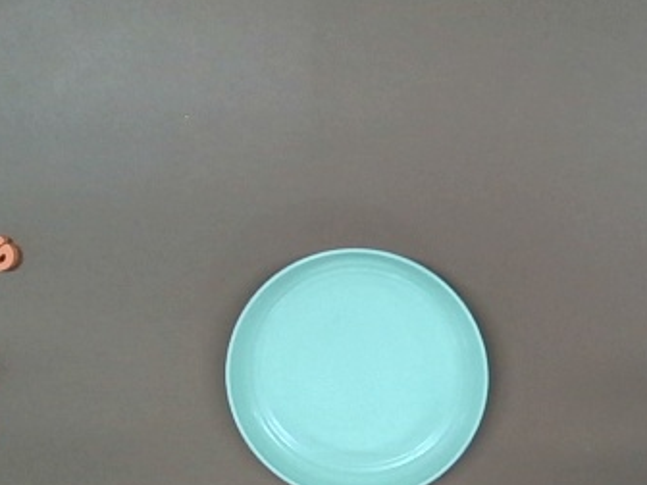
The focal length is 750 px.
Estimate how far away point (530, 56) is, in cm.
54.1
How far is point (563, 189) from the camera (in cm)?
55.9
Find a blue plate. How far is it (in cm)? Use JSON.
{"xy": [357, 360], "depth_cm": 58.1}
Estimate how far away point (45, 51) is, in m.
0.55
